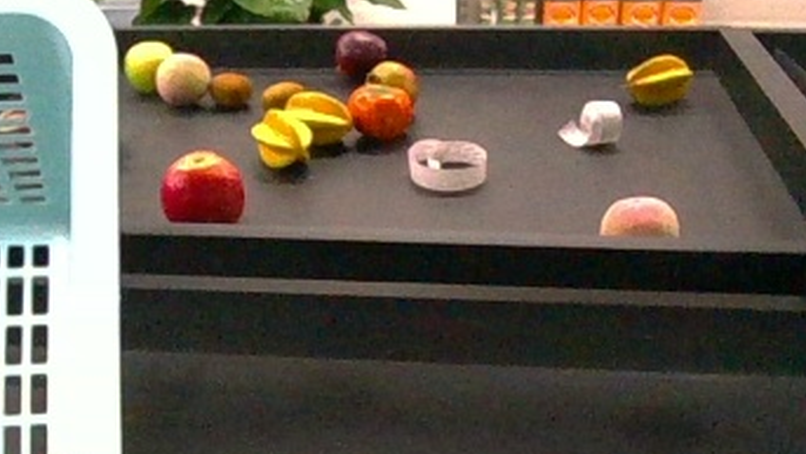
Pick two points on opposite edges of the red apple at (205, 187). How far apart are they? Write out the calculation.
True size ≈ 9.3 cm
Endpoints: (160, 187), (243, 187)
Size in the image = 243 - 160 = 83 px
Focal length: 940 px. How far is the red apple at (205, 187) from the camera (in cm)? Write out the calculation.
Distance = focal length · true size / size in the image = 940 · 9.3 / 83 = 105.3 cm
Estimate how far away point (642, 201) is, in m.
1.01
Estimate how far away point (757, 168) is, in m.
1.18
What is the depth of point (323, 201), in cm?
114.8
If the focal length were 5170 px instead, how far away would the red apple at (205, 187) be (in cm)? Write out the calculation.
Distance = focal length · true size / size in the image = 5170 · 9.3 / 83 = 579.3 cm
